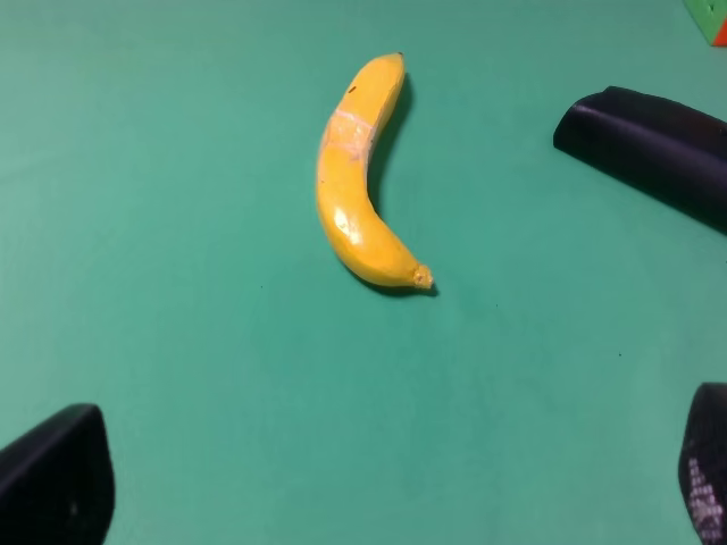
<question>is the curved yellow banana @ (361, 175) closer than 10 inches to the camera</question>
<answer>nope</answer>
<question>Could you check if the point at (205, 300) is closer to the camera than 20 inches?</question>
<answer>yep</answer>
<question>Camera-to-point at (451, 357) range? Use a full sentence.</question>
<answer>Along the camera's viewing axis, the point at (451, 357) is 14.8 inches out.</answer>
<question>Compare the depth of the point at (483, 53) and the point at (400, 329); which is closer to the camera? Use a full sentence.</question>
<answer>Of the point at (400, 329) and the point at (483, 53), the one nearer the lens is the point at (400, 329).</answer>
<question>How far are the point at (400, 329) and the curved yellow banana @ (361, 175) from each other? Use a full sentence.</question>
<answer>Measured in 3D, the distance from the point at (400, 329) to the curved yellow banana @ (361, 175) is 3.9 inches.</answer>
